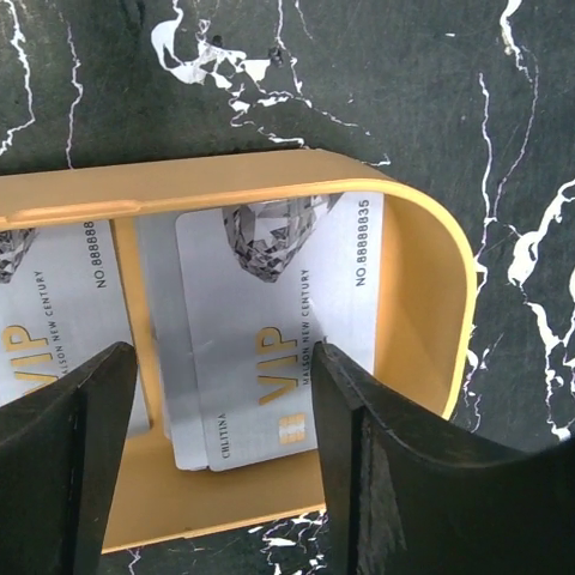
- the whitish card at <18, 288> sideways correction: 0.056 meters left
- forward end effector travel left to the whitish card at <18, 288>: 0.012 meters
